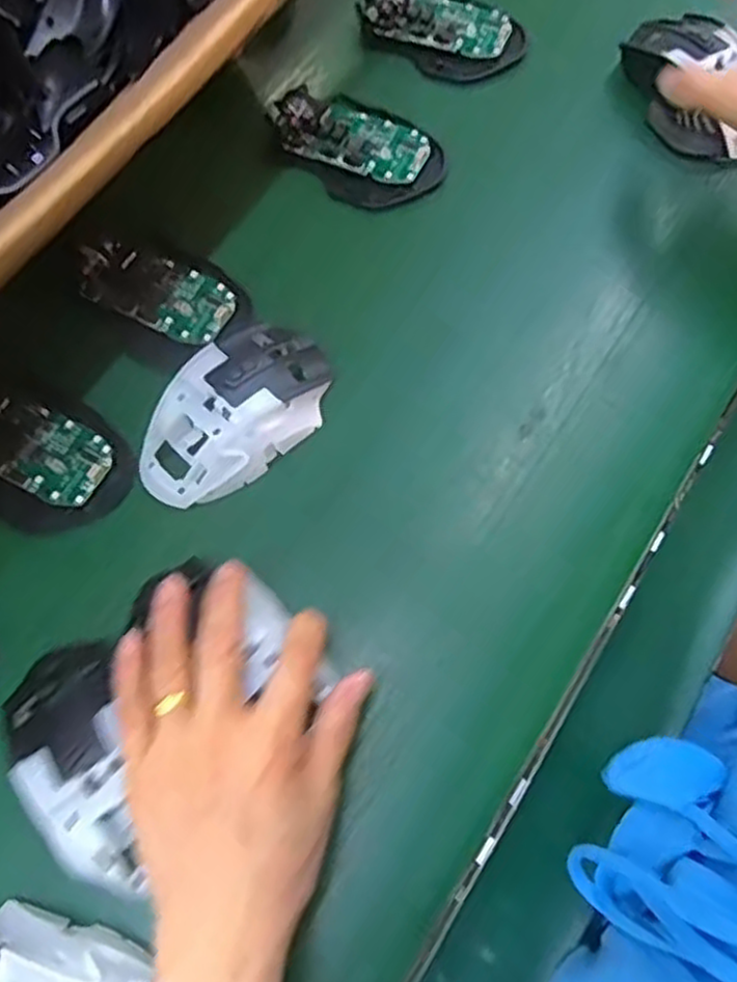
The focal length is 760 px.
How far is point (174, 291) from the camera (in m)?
0.439
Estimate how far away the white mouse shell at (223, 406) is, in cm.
40.6
